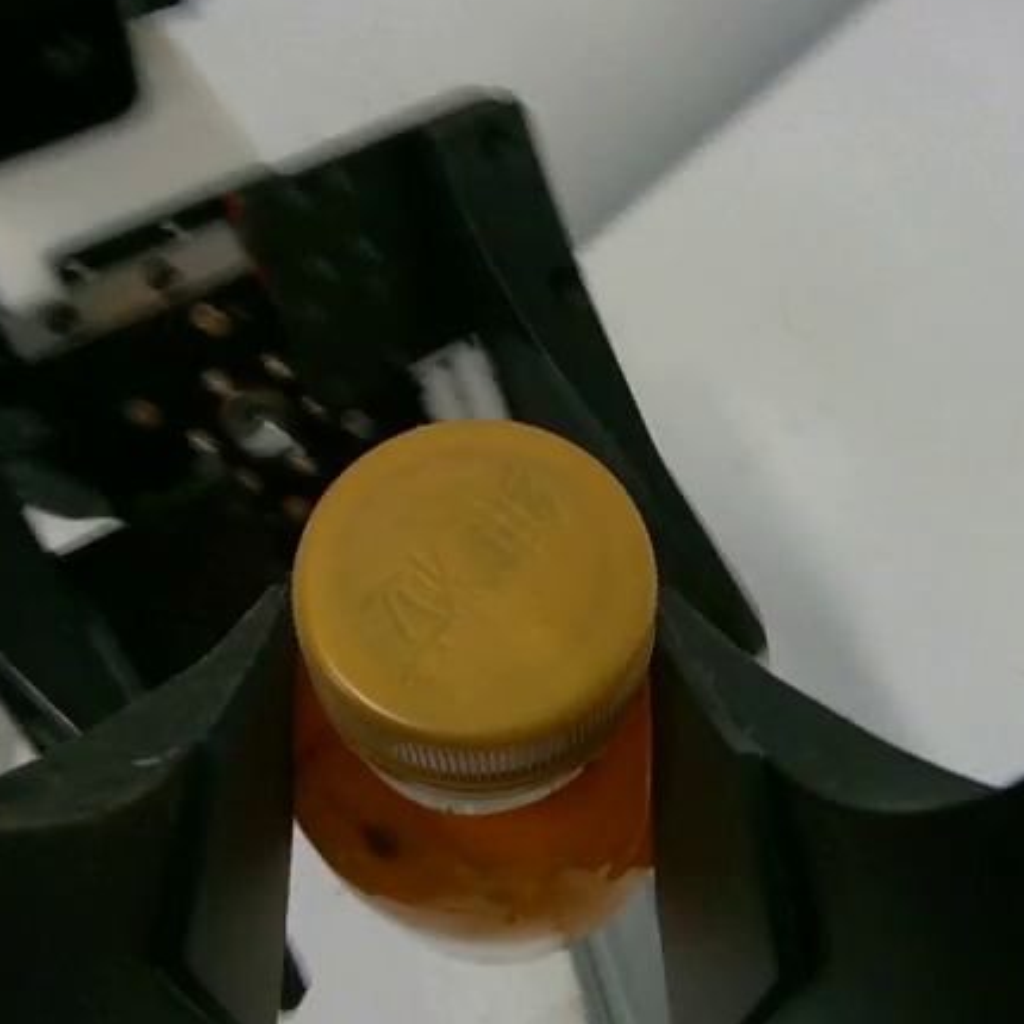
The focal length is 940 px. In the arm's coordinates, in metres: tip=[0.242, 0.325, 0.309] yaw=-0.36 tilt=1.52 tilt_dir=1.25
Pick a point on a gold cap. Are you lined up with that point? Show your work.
Gold cap: at (475, 589)
Where the gripper would land if lowered vertically: (996, 936)
Error right in the picture ≈ 0.022 m (measured parallel to the ground, though from here the point appears left of the landing spot)
Error up in the picture ≈ -0.017 m (measured parallel to the ground, though from here the point appears above the landing spot)
Picture right, in the arm's axes = (cos(yaw), sin(yaw)) = (cos(-0.36), sin(-0.36)) = (0.936, -0.352)
Picture up, in the arm's axes = (-sin(yaw), cos(yaw)) = (0.352, 0.936)
Move = error right · picture right + error up · picture up = 0.022 · (0.936, -0.352) + (-0.017) · (0.352, 0.936) = (0.015, -0.024) m
New position = tip + move = (0.242, 0.325) + (0.015, -0.024) = (0.257, 0.301) m
Distance to move = √(0.015² + (-0.024)²) = 0.028 m
Lined up (within 0.02 m)? 0.028 ≥ 0.02, so no
